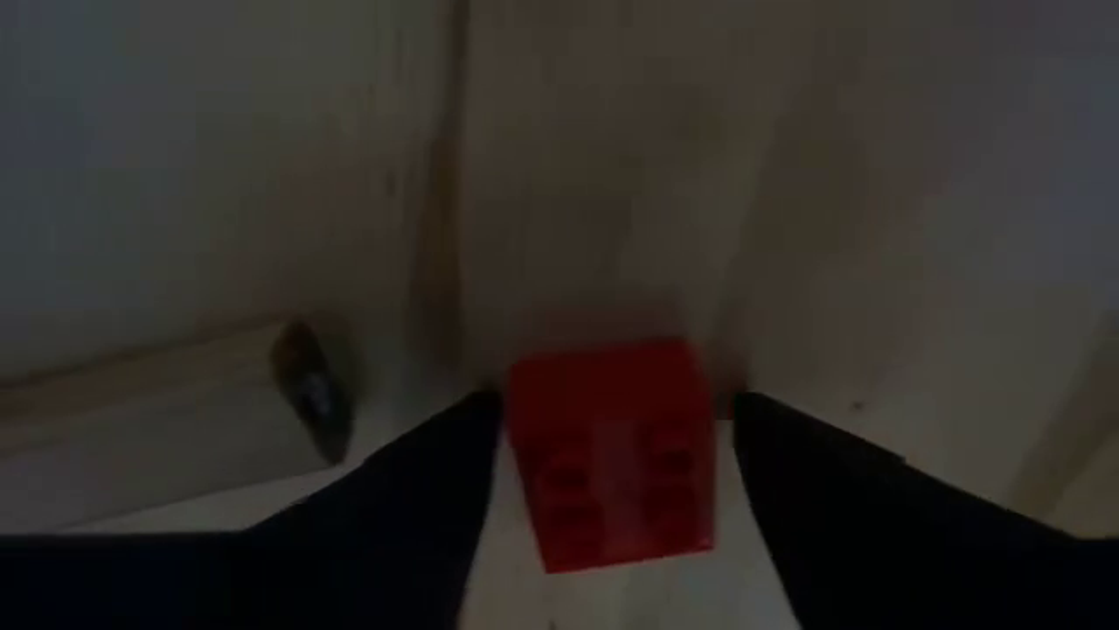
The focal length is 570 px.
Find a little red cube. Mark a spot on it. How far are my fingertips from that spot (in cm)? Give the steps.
Where the fingertips would meet: at (619, 414), depth ≈ 10.9 cm
Little red cube: at (614, 450), depth ≈ 8.7 cm
Ahead = object depth - fingertip depth = 8.7 - 10.9 = -2.2 cm
Right of the fingertips ≈ -0.3 cm
Down from the fingertips ≈ 0.2 cm
Distance = √(ahead² + right² + down²) = √((-2.2)² + (-0.3)² + 0.2²) = 2.2 cm
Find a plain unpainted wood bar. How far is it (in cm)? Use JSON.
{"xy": [151, 436], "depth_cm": 9.3}
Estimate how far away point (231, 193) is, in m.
0.081
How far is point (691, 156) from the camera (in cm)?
8.2
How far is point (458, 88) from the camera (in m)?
0.075
